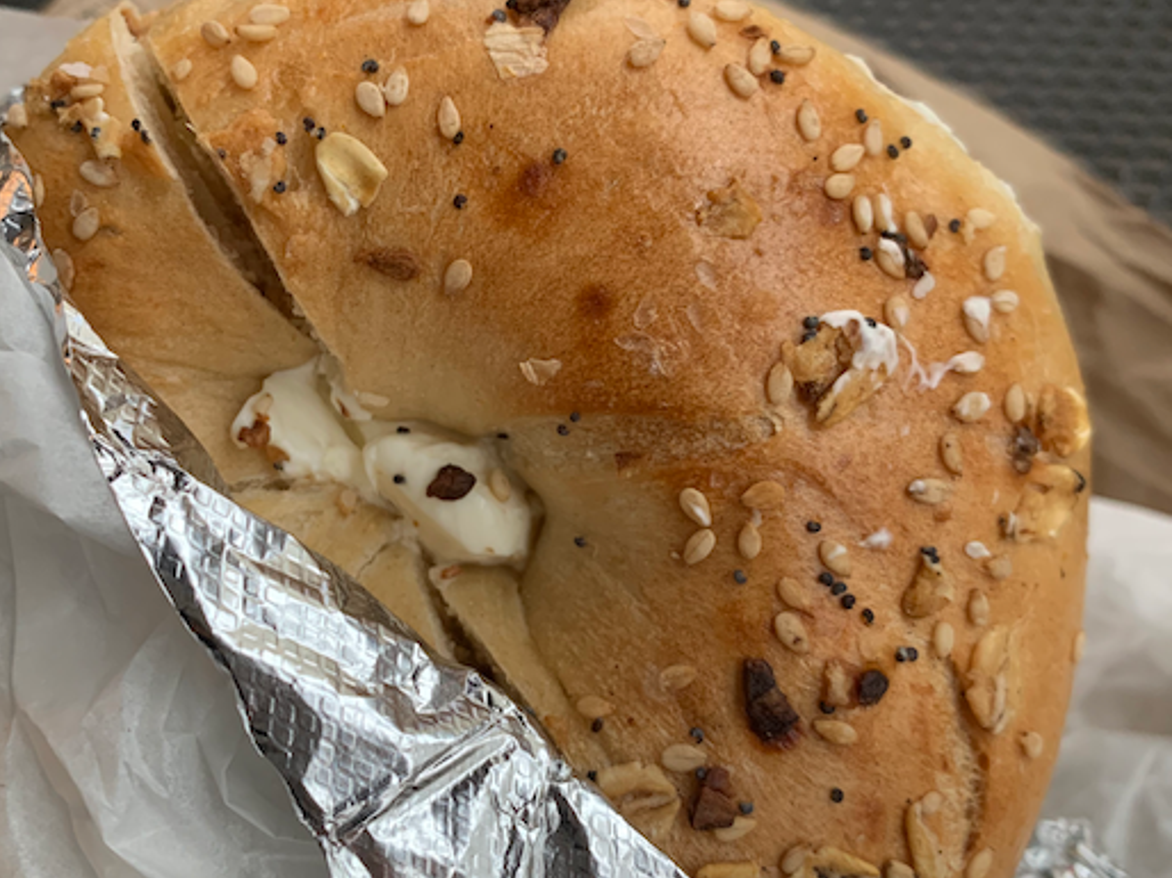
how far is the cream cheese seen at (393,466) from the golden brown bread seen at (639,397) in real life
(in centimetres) 2.4
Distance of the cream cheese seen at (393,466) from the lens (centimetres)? 14.6
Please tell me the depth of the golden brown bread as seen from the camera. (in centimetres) 13.7
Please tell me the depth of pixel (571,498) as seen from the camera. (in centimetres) 14.4
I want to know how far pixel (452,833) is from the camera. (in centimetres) 12.9
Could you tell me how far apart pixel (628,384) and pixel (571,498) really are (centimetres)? 1.3
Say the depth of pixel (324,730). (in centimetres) 12.7
